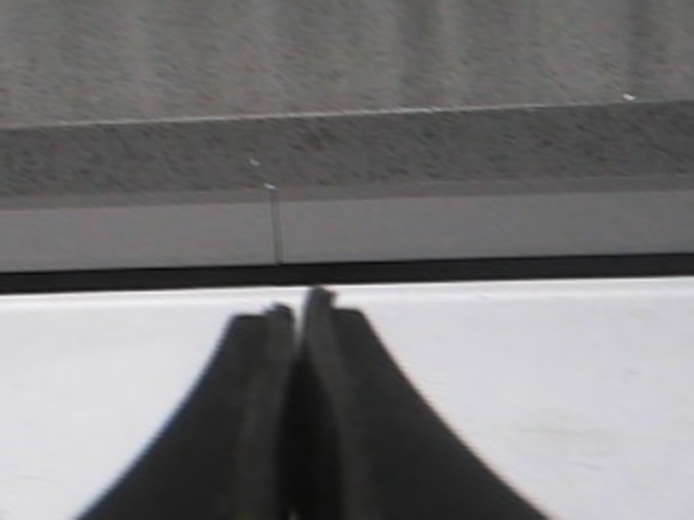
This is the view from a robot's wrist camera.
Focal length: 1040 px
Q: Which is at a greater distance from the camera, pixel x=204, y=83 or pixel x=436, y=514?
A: pixel x=204, y=83
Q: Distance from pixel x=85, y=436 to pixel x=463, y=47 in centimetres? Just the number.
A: 30.1
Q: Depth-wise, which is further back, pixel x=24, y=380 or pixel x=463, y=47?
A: pixel x=463, y=47
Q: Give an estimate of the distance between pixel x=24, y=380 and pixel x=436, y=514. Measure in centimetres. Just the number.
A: 43.8
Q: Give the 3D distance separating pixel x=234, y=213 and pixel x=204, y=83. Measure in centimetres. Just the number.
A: 7.6
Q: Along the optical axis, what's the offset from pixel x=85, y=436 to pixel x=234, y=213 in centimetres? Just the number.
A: 9.4
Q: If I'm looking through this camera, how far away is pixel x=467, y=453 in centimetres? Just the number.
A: 9.0
